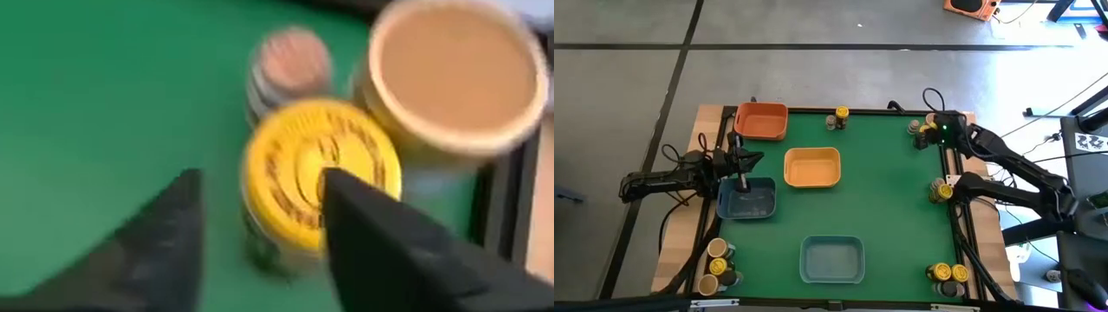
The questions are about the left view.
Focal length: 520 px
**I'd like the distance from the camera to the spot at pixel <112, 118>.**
Estimated at 0.285 m.

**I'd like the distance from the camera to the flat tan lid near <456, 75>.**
Estimated at 0.185 m.

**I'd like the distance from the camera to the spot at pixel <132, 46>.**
Estimated at 0.301 m.

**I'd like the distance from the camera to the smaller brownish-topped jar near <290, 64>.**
Estimated at 0.234 m.

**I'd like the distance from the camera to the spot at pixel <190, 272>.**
Estimated at 0.084 m.

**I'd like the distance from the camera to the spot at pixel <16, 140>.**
Estimated at 0.275 m.

